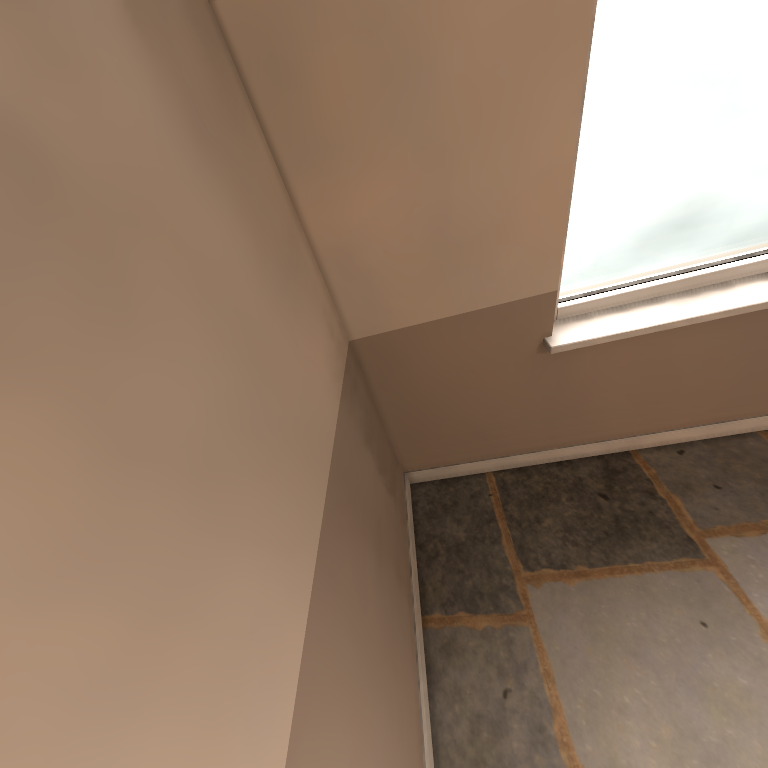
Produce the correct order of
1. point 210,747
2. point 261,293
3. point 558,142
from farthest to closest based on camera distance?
point 558,142 > point 261,293 > point 210,747

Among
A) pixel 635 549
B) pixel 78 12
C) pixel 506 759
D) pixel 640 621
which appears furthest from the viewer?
pixel 635 549

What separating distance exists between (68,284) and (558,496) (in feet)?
5.413

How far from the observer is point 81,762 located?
0.574 ft

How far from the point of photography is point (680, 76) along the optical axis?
1816mm

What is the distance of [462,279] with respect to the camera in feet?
2.839

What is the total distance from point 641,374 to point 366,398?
41.73 inches

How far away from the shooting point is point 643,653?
0.935 metres

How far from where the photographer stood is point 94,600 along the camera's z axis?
196mm

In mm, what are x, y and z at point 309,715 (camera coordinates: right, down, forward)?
(-100, 445, 389)

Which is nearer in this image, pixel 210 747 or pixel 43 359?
pixel 43 359

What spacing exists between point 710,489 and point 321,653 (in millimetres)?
1646

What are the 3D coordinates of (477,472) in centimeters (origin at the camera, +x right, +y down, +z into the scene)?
(49.2, 46.6, 152.4)

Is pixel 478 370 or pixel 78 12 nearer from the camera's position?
pixel 78 12

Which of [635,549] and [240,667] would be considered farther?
[635,549]

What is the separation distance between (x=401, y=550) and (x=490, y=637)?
0.431 m

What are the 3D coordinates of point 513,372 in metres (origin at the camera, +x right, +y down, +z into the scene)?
(0.492, -0.044, 1.102)

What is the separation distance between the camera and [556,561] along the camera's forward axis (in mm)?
1169

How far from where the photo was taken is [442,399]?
1.191 m

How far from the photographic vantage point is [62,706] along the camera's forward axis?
17.2cm

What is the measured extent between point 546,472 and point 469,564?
58.8 centimetres

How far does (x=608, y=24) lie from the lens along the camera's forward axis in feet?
5.501

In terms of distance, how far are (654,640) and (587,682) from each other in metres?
0.264
